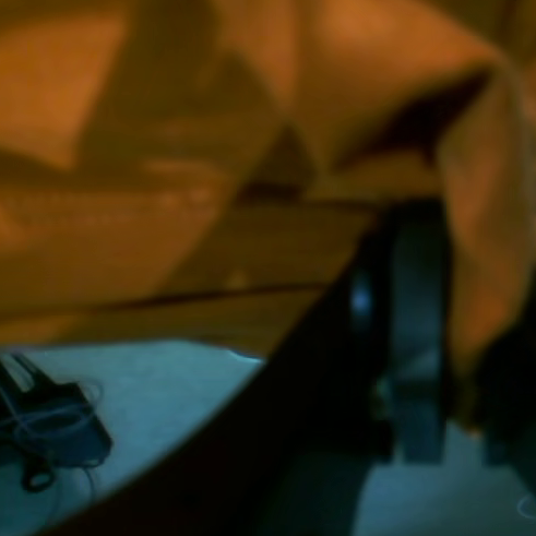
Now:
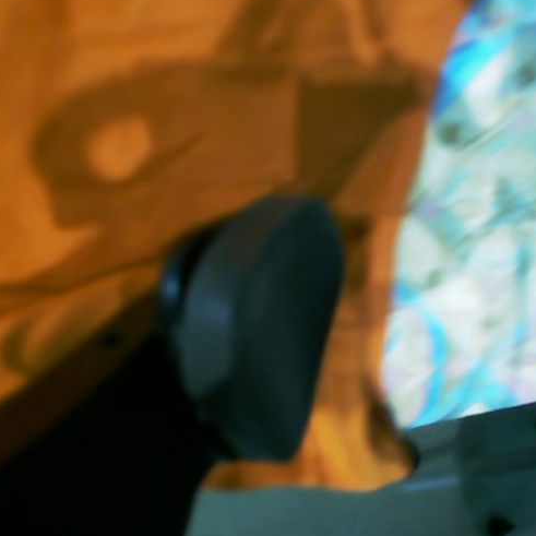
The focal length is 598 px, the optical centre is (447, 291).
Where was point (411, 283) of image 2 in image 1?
out of view
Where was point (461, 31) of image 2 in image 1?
out of view
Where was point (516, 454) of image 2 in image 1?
out of view
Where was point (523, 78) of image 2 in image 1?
out of view
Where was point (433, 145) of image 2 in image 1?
out of view
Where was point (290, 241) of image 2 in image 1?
on the gripper
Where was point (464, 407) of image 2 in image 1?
out of view
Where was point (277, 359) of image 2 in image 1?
on the gripper
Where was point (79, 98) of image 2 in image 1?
out of view
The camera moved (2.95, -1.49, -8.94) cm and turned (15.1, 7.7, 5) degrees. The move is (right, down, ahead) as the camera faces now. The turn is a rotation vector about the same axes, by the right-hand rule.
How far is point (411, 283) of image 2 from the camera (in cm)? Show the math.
Same point in image 1: out of view, so can't triangulate
Depth: about 22.2 cm
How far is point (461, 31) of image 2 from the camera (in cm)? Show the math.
Same point in image 1: out of view, so can't triangulate
Depth: about 19.1 cm
